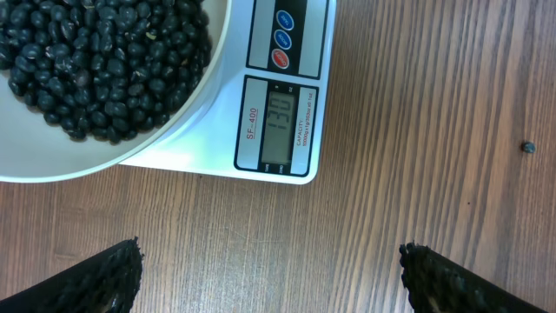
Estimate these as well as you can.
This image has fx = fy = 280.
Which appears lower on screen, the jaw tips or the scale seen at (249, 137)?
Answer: the jaw tips
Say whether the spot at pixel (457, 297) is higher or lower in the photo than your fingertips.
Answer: lower
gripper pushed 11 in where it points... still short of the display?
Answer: no
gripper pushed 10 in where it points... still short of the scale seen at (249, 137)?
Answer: no
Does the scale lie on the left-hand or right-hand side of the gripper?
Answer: left
